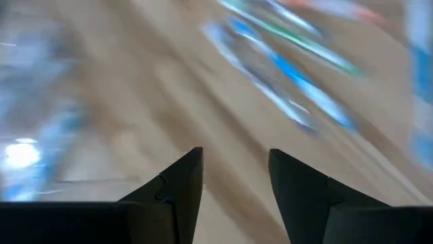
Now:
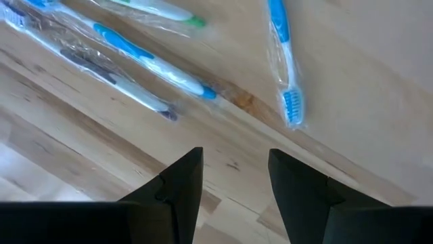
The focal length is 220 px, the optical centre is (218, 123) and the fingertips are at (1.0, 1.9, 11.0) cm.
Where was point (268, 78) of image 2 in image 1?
[407, 128]
